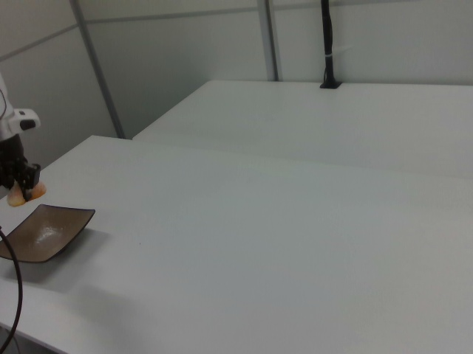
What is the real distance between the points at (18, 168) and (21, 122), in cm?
11.7
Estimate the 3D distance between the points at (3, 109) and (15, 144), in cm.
12.0
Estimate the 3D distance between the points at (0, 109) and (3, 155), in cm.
13.8
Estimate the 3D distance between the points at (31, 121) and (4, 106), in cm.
8.6
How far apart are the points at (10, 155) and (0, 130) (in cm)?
6.7
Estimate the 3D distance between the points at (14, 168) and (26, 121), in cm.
12.1
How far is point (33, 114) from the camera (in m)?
1.019
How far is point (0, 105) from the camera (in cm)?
89.8
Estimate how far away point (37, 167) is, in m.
1.045
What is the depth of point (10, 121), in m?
0.970
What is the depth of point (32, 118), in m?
1.002
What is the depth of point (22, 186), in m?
1.067
